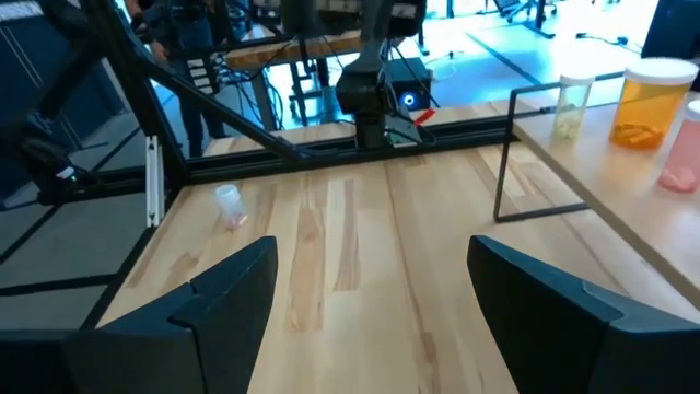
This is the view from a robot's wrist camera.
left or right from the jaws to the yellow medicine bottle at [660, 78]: Right.
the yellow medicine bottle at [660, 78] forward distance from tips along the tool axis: 18.6cm.
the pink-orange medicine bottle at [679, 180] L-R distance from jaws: Right by 23.0cm.
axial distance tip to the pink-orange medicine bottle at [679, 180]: 14.6cm.
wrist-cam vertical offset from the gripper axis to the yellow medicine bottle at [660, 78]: Up by 4.4cm.
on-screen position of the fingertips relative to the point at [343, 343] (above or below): Above.
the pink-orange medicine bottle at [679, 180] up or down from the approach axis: Down.
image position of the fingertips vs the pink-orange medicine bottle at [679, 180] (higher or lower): Lower.
